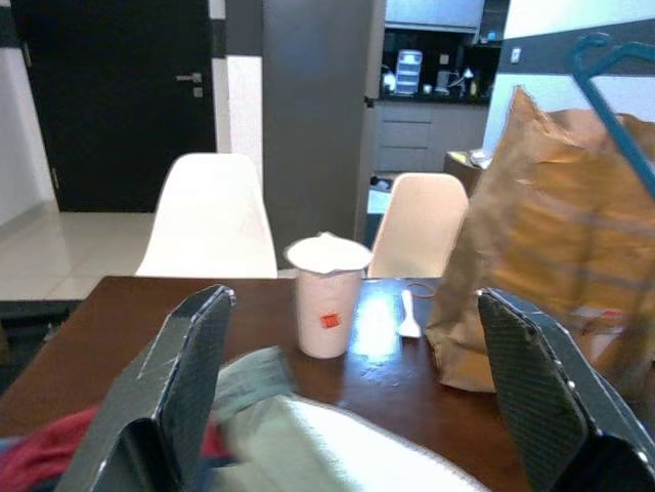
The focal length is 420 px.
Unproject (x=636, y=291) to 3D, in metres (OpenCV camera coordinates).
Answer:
(0.264, 0.040, 0.361)

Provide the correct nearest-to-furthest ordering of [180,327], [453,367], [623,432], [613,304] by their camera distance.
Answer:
[623,432] < [180,327] < [613,304] < [453,367]

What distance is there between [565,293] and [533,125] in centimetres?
16.2

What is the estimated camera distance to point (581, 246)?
0.368 m

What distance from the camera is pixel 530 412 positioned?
0.082 meters

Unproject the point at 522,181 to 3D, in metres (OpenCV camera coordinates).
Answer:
(0.180, -0.060, 0.395)

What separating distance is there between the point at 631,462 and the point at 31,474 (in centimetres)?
38.6

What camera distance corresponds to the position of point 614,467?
0.214 ft

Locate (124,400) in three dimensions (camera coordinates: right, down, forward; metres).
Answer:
(-0.035, 0.026, 0.070)

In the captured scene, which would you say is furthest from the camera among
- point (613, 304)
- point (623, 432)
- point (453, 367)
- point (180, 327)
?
point (453, 367)

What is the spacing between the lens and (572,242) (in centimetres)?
37.1

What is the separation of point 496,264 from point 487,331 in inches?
13.36

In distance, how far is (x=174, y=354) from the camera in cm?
7.8

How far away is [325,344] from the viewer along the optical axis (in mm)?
518

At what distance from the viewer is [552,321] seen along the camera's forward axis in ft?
0.292

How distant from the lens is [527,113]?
1.364 feet

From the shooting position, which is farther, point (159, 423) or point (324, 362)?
point (324, 362)

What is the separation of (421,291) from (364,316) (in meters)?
0.131

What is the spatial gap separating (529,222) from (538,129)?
0.289 feet

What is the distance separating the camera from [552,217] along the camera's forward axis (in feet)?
1.231

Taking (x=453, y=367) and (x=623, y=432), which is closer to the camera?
(x=623, y=432)

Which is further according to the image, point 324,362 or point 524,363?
point 324,362
